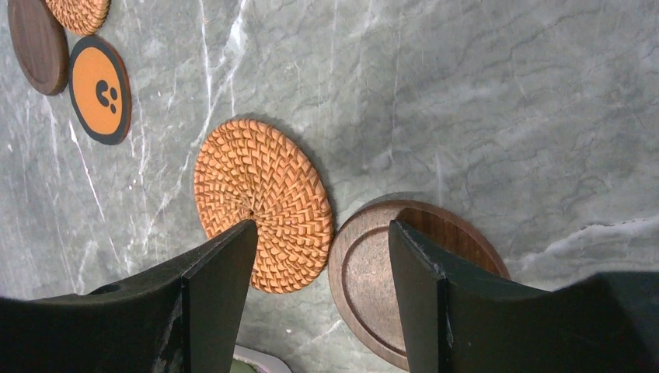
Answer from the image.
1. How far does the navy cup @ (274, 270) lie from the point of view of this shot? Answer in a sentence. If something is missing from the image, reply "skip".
skip
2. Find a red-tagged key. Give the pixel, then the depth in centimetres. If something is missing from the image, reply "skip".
skip
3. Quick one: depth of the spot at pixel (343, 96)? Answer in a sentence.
The camera is separated from the spot at pixel (343, 96) by 15.7 centimetres.
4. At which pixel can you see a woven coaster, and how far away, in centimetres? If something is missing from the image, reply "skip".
(259, 202), 19.7 centimetres
